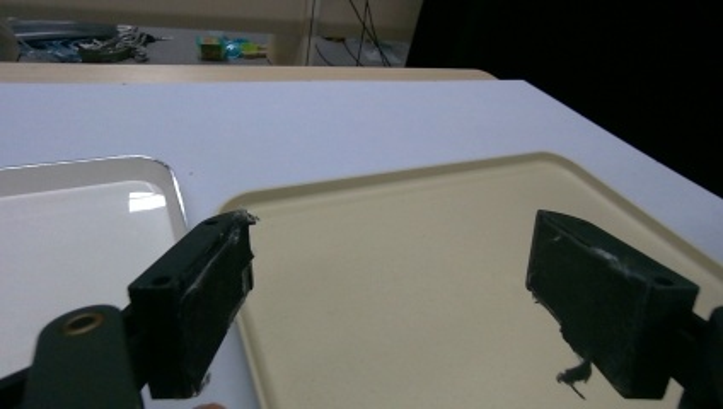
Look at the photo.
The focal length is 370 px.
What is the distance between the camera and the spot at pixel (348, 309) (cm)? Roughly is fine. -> Roughly 23 cm from the viewpoint.
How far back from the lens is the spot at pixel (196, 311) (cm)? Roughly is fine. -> Its depth is about 7 cm.
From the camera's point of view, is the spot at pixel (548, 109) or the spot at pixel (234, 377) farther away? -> The spot at pixel (548, 109) sits farther back.
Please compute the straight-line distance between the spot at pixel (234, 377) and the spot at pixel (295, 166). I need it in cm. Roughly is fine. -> It's about 19 cm.
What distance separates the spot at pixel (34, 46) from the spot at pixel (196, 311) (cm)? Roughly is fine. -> 213 cm
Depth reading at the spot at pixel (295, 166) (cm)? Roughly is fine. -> It's about 34 cm away.
